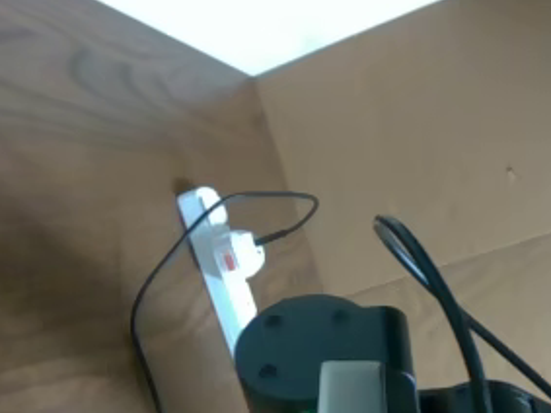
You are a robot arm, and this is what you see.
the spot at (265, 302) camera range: 83.8 centimetres
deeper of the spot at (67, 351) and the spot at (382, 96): the spot at (382, 96)
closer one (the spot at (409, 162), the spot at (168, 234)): the spot at (168, 234)
